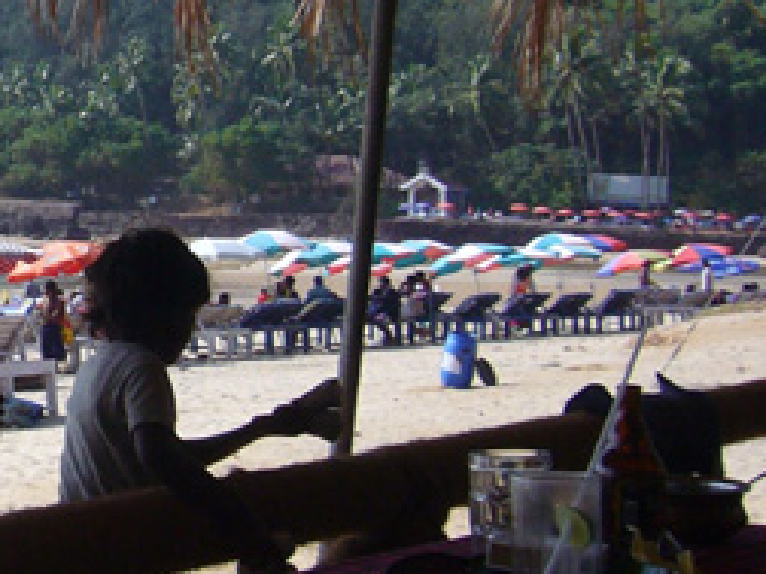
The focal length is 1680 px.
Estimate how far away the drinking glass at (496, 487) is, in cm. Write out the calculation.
Edges: (485, 449), (485, 536)
Physical size ≈ 9.5 cm
Apparent size = 536 − 449 = 87 px
Distance = focal length × physical size / apparent size = 1680 × 9.5 / 87 = 183.4 cm
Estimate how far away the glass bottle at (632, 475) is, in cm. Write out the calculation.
Edges: (636, 385), (647, 539)
Physical size ≈ 19.2 cm
Apparent size = √((647 − 636)² + (539 − 385)²) = 154 px
Distance = focal length × physical size / apparent size = 1680 × 19.2 / 154 = 209.5 cm
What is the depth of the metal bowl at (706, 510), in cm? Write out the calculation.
Edges: (664, 511), (745, 511)
Physical size ≈ 10.6 cm
Apparent size = 745 − 664 = 81 px
Distance = focal length × physical size / apparent size = 1680 × 10.6 / 81 = 219.9 cm
